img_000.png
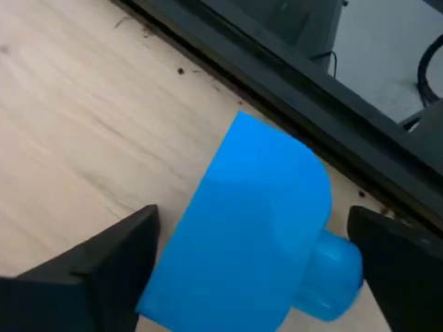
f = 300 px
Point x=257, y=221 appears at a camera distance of 2.8 inches.
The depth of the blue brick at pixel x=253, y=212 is 2.8 inches.
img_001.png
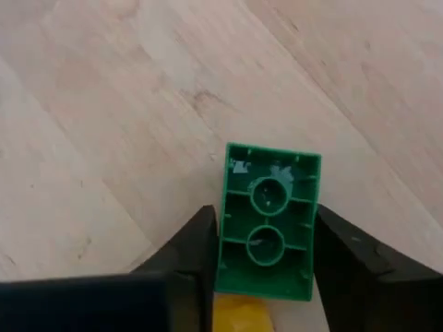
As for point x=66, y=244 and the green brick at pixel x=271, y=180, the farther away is point x=66, y=244.
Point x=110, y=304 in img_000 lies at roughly 2.8 inches from the camera.
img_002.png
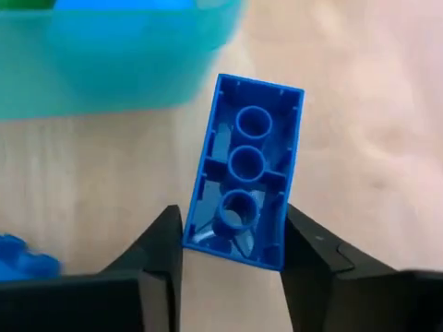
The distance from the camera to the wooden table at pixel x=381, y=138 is 6.4 inches.
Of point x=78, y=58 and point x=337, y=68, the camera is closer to point x=78, y=58.
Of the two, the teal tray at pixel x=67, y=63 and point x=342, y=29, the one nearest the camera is the teal tray at pixel x=67, y=63.
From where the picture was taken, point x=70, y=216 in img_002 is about 4.8 inches away.
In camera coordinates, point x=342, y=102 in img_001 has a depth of 4.7 inches.
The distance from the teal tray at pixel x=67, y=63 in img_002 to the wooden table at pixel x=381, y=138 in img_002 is 6.0 inches.
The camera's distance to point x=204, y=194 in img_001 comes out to 4.6 inches.
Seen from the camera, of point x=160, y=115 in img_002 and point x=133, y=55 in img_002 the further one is point x=160, y=115 in img_002.
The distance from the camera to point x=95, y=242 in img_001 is 4.5 inches.
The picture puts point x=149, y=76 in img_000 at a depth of 4.4 inches.
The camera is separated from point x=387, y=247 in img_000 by 3.3 inches.
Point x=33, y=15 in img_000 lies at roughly 4.5 inches from the camera.
